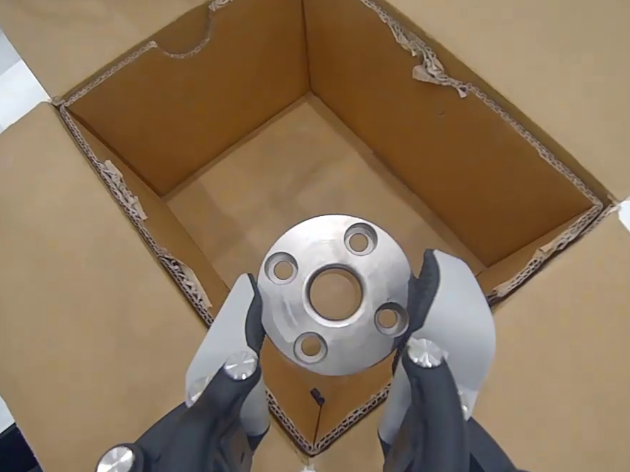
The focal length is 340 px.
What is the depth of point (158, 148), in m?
0.327
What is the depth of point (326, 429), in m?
0.199
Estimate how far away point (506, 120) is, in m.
0.213
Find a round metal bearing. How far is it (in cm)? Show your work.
Location: (345, 340)
Opposite edges: (334, 215), (334, 374)
Size in the image = 374 − 215 = 159 px
Real size ≈ 5.3 cm
Distance = focal length × real size ÷ size in the image = 340 × 5.3 ÷ 159 = 11.3 cm
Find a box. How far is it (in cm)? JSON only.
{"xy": [465, 87], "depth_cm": 22.2}
